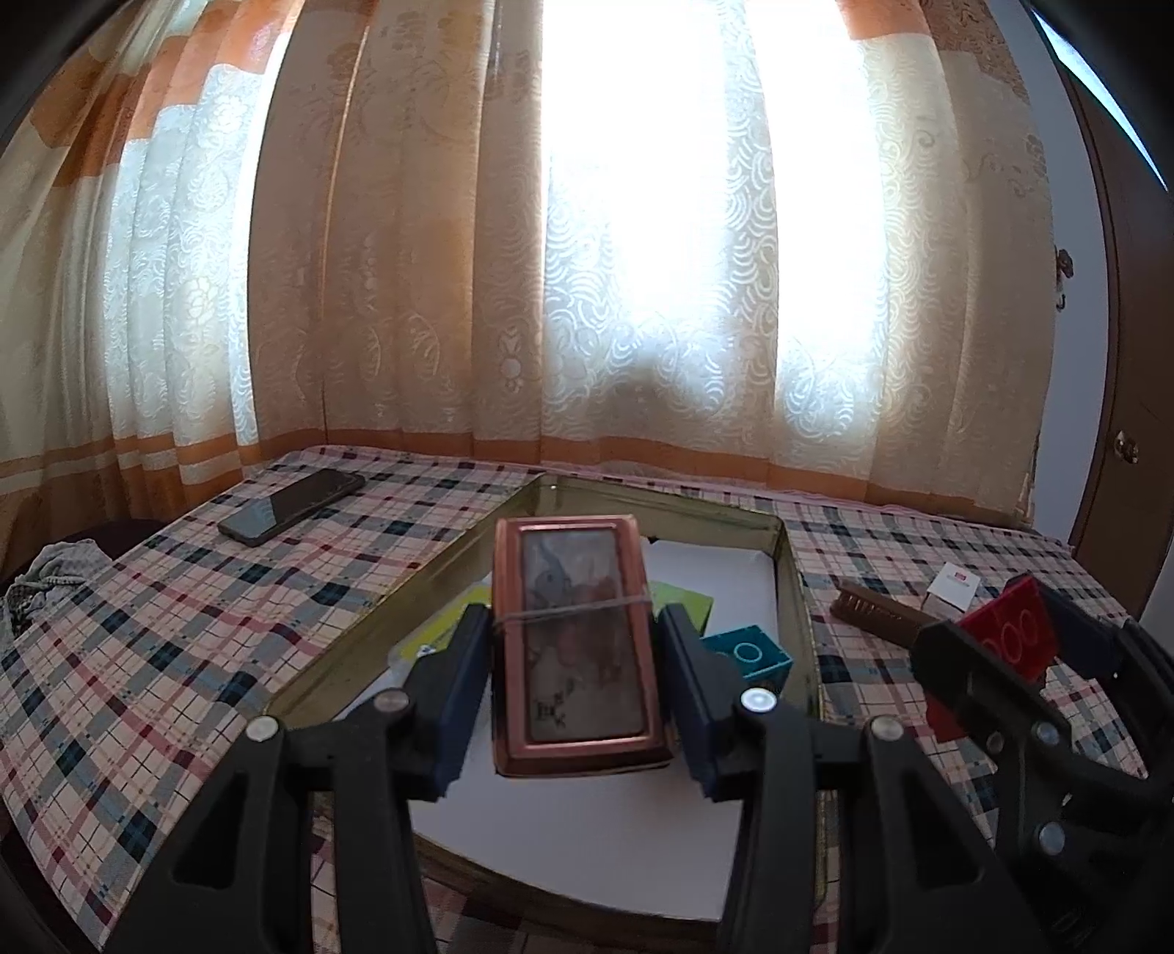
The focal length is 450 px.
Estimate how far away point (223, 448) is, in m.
0.551
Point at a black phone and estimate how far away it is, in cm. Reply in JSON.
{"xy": [293, 505], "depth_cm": 37.4}
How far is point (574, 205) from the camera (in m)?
0.396
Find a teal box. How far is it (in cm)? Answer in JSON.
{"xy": [748, 652], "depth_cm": 18.6}
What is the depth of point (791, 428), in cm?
47.5
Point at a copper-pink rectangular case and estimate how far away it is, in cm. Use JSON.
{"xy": [577, 646], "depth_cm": 10.7}
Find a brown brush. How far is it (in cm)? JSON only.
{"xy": [872, 609], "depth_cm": 25.6}
